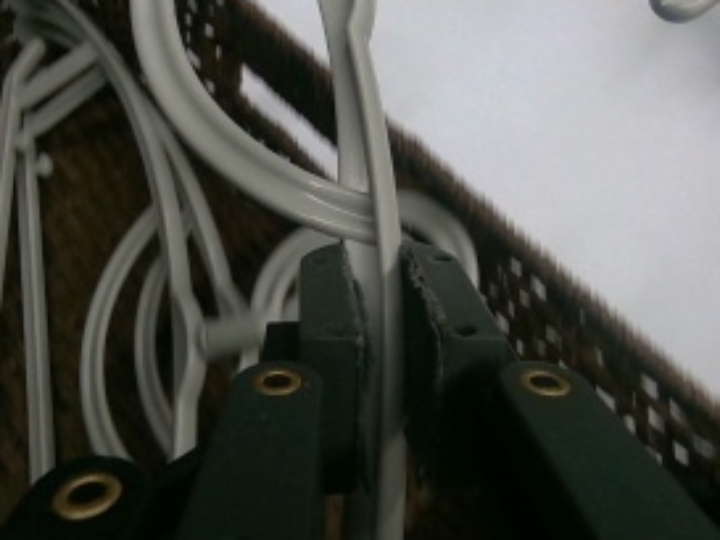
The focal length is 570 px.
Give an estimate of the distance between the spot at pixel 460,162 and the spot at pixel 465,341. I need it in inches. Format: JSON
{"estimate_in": 11.5}
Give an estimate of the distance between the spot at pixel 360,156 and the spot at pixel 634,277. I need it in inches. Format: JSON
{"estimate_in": 11.3}
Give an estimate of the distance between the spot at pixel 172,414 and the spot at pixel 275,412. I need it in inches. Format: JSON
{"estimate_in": 7.8}
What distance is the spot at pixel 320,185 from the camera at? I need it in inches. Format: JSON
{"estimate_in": 4.1}
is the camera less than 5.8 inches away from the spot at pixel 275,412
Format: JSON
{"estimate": true}
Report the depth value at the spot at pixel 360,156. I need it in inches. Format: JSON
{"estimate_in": 4.3}
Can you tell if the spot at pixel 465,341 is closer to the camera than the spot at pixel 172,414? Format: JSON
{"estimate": true}
